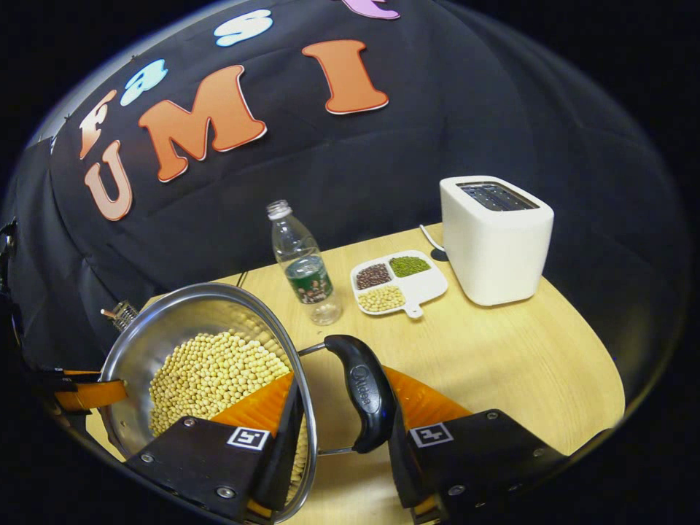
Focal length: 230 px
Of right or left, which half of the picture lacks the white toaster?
left
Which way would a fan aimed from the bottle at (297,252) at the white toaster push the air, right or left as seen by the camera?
right
